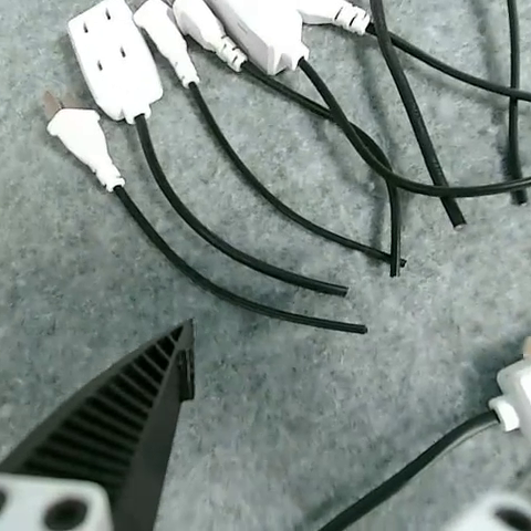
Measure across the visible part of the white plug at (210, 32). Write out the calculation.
Real size ≈ 1.3 cm
Opposite edges: (198, 43), (221, 24)
Size in pixels = √((221 - 198)² + (43 - 24)²) = 30 px
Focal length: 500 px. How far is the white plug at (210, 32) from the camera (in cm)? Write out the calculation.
Depth = focal length · real size / size in pixels = 500 · 1.3 / 30 = 21.7 cm
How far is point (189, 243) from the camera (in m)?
0.218
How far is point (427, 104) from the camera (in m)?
0.214
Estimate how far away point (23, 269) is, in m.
0.227
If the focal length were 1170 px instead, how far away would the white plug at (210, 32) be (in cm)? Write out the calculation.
Depth = focal length · real size / size in pixels = 1170 · 1.3 / 30 = 50.7 cm
